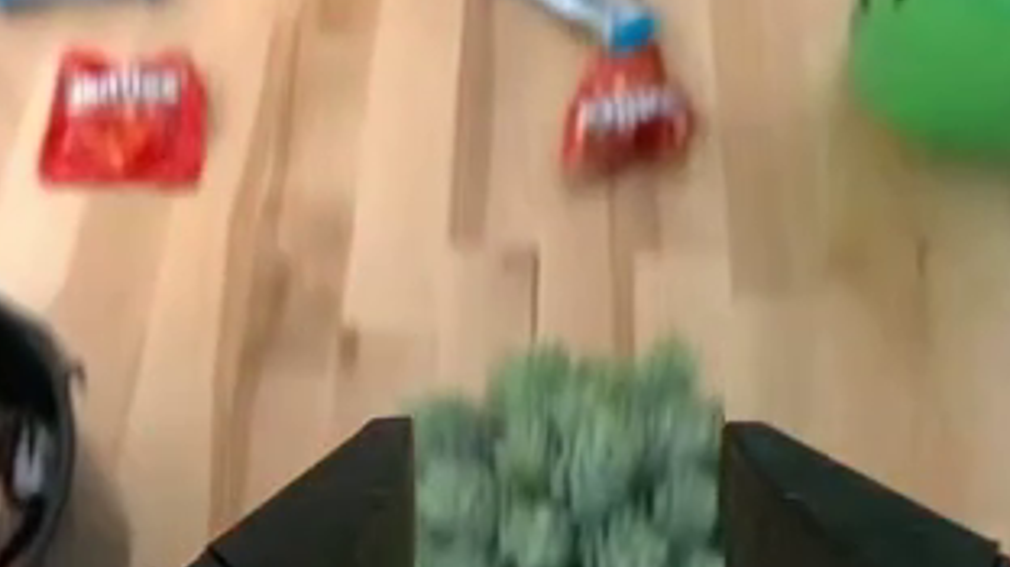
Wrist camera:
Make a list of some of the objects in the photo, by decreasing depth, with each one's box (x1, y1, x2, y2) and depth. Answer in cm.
- red candy packet: [39, 49, 207, 188]; 51.7 cm
- red candy packet: [563, 45, 696, 175]; 49.5 cm

